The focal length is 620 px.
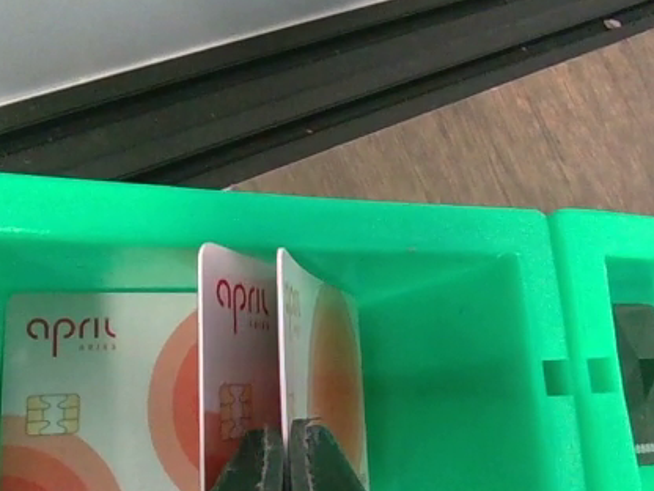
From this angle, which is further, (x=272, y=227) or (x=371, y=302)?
(x=371, y=302)

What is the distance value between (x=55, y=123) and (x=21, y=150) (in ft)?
0.054

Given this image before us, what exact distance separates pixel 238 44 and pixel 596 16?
184 mm

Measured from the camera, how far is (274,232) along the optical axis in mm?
109

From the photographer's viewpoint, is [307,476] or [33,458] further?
[33,458]

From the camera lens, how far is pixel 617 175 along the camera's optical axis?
26.2 centimetres

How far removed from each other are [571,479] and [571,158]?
16.3 cm

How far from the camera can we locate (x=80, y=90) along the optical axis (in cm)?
22.5

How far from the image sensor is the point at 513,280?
129 mm

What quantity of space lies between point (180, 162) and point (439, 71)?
119 mm

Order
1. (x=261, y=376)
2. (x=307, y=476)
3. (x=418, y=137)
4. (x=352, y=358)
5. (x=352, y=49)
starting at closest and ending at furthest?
1. (x=307, y=476)
2. (x=261, y=376)
3. (x=352, y=358)
4. (x=418, y=137)
5. (x=352, y=49)

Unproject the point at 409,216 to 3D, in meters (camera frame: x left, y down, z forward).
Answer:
(-0.016, -0.006, 0.121)

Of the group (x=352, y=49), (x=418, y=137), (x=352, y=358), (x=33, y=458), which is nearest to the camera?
(x=33, y=458)

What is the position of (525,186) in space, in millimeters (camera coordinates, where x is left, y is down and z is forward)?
(-76, -23, 241)

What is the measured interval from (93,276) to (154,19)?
0.129 meters

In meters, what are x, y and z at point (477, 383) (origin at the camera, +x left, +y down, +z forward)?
(-0.033, 0.030, 0.138)

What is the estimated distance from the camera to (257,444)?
83mm

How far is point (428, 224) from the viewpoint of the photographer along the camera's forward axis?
0.400 ft

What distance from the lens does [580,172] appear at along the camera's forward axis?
0.254 metres

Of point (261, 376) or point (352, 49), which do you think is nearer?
point (261, 376)

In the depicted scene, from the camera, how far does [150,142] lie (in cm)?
22.1

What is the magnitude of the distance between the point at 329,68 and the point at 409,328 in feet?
0.447

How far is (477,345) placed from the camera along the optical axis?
0.138 m
